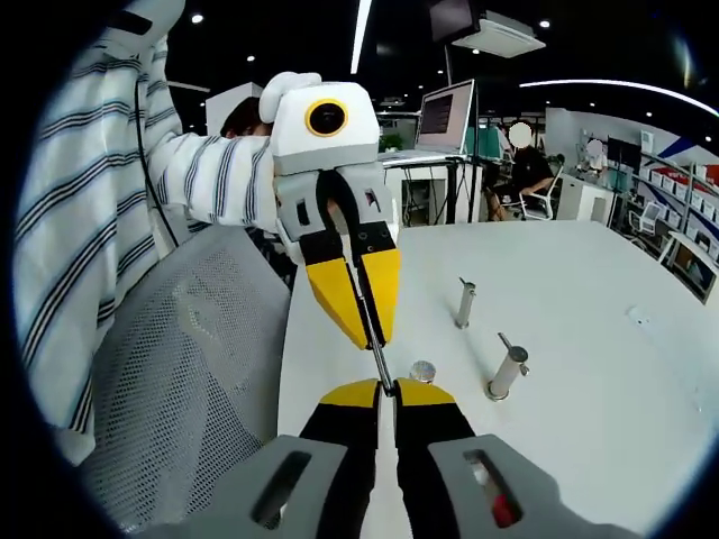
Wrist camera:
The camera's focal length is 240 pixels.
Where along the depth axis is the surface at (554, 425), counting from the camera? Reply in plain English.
The surface at (554, 425) is at a depth of 150 millimeters.
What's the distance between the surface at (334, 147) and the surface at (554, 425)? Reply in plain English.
The straight-line distance between the surface at (334, 147) and the surface at (554, 425) is 313 millimeters.
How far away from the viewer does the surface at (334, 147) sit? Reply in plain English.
Measured from the camera, the surface at (334, 147) is 144 millimeters away.
